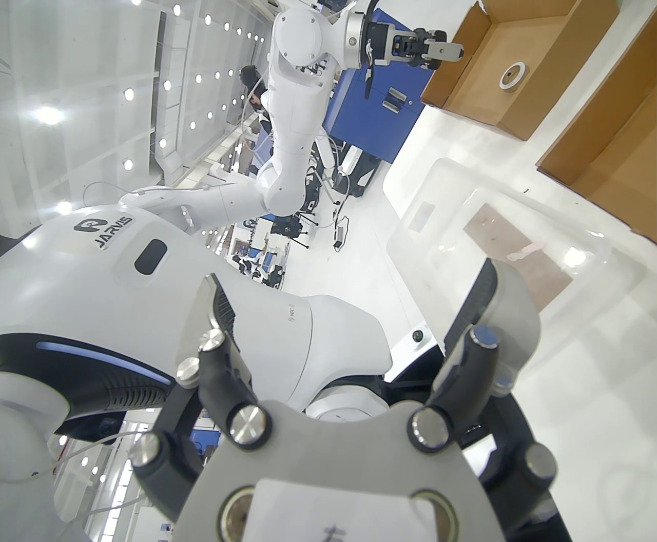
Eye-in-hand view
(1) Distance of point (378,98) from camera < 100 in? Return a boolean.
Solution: True
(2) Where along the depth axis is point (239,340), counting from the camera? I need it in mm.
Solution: 378
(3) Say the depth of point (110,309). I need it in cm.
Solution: 25.4
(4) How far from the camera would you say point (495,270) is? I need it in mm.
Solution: 83
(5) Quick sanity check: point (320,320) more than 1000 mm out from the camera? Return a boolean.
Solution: False
